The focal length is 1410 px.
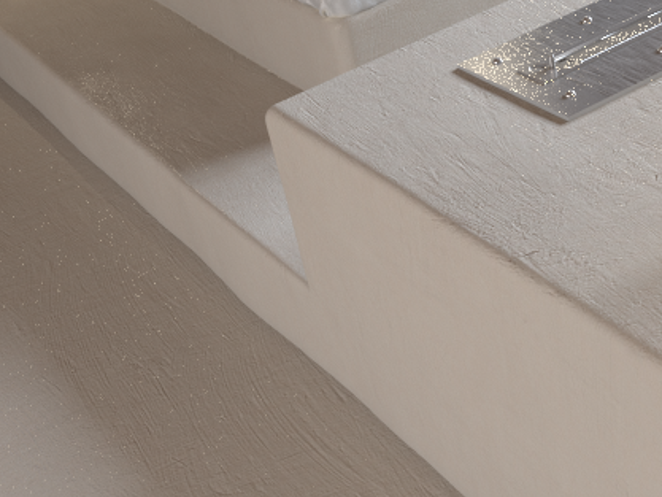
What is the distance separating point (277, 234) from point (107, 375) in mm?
445

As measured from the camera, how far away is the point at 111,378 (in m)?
2.81

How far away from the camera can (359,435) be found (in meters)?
2.49

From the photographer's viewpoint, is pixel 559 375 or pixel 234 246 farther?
pixel 234 246

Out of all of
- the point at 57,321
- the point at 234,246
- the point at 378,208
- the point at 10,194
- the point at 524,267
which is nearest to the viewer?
the point at 524,267

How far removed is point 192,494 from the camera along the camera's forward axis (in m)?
2.46

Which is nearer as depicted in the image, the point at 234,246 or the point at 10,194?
the point at 234,246

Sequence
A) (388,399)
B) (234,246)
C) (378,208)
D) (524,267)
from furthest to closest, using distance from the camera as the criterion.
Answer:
(234,246) → (388,399) → (378,208) → (524,267)

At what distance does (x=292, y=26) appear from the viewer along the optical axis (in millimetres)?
3156

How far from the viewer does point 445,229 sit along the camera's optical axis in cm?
190

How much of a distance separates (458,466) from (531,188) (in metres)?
0.55

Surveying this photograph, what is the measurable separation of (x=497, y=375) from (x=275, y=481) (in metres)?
0.62

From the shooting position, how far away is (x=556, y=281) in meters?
1.72

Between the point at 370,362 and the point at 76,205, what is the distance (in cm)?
129

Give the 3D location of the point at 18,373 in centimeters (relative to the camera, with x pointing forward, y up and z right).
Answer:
(290, -25, -63)

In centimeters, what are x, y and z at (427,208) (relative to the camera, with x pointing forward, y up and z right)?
(194, 5, 13)

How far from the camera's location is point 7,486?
260cm

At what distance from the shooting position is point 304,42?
10.3 ft

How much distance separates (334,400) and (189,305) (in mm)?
514

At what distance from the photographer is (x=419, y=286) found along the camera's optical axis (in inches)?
81.5

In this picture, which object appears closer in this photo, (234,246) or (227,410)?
(227,410)

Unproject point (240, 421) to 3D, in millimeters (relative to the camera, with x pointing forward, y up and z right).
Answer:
(2603, -313, -162)

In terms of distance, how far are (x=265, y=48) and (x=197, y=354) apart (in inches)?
34.5
